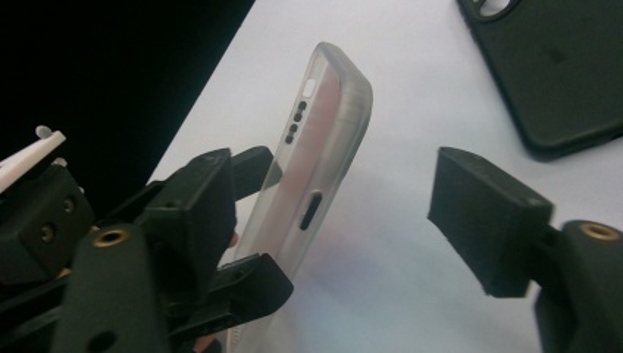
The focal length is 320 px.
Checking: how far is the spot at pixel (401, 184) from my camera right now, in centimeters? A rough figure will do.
21 centimeters.
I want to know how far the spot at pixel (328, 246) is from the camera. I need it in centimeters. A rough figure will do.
It's 23 centimeters away.
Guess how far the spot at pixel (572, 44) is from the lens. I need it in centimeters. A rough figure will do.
That's 17 centimeters.
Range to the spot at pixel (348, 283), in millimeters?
It's about 209 millimeters away.
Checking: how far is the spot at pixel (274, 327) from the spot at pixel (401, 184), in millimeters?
Straight line: 138 millimeters.
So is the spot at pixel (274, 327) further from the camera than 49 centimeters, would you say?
no
